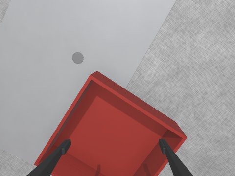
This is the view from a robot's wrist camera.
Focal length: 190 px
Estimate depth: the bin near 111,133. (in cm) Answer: 42.4cm
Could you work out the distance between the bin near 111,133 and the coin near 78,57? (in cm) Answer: 18.5cm
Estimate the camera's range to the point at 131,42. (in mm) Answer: 389mm
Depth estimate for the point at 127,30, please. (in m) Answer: 0.385m
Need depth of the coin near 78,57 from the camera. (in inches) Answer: 15.7in
